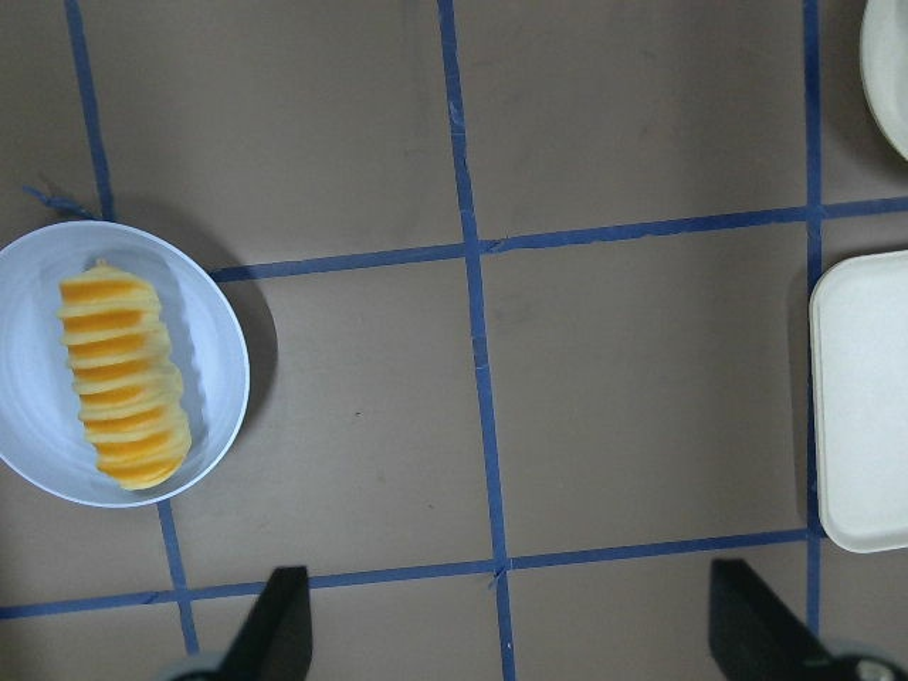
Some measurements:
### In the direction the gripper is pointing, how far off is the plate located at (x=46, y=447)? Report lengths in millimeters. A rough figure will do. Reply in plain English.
Looks like 310 mm.

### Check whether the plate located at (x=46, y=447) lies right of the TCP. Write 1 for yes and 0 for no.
0

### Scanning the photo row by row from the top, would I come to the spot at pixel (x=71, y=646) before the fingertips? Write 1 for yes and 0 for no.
0.

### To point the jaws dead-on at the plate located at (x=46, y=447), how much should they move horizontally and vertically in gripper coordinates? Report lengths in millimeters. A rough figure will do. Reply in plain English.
You'd move 310 mm to the left and 54 mm down.

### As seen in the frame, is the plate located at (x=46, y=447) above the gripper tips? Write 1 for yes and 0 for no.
1.

